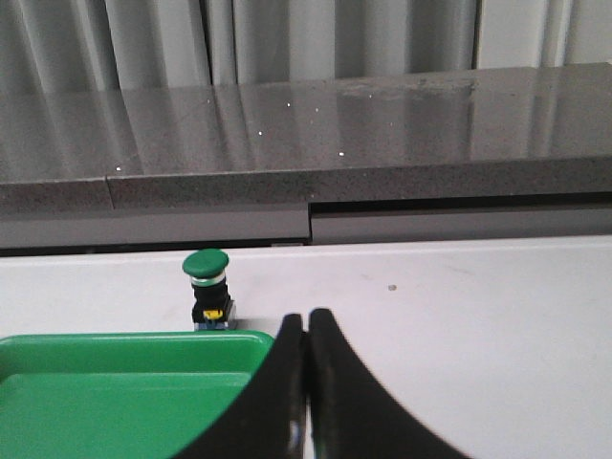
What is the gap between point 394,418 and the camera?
7.0 cm

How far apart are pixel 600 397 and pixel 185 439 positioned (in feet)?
0.946

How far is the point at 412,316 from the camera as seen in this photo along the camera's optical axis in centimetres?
42.7

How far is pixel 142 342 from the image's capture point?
1.247ft

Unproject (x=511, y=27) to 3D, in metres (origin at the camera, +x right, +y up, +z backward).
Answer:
(0.446, 0.409, -1.018)

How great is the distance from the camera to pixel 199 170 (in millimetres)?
532

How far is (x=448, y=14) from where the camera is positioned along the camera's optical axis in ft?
3.343

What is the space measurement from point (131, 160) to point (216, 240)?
14.6 cm

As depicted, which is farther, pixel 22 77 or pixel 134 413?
pixel 22 77

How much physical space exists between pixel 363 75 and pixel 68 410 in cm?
90.6

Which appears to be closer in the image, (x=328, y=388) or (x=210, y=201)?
(x=328, y=388)

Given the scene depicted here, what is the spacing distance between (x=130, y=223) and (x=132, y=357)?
22.1 centimetres

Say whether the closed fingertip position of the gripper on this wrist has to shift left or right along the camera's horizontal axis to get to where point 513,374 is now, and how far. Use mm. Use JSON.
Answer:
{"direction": "right", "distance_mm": 155}

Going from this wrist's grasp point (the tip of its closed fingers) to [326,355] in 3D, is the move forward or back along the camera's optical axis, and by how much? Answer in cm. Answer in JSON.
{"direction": "back", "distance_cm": 2.7}

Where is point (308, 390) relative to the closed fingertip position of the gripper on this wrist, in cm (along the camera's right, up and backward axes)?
(-0.2, -0.1, 2.7)

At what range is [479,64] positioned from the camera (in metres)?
1.065

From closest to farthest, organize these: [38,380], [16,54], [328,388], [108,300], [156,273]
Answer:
[328,388] < [38,380] < [108,300] < [156,273] < [16,54]

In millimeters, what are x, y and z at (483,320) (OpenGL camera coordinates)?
(158, -90, -414)

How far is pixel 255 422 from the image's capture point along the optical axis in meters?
0.069

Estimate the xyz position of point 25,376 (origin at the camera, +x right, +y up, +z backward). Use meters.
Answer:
(-0.227, -0.129, -0.388)

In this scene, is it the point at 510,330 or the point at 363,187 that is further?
the point at 363,187

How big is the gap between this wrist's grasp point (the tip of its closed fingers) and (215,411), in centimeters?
25.9

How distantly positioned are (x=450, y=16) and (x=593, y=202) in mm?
638

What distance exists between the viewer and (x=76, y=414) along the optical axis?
34.8cm

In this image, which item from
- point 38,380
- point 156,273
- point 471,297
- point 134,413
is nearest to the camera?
point 134,413

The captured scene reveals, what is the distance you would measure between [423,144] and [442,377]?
29.7 cm

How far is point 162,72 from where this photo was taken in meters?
1.018
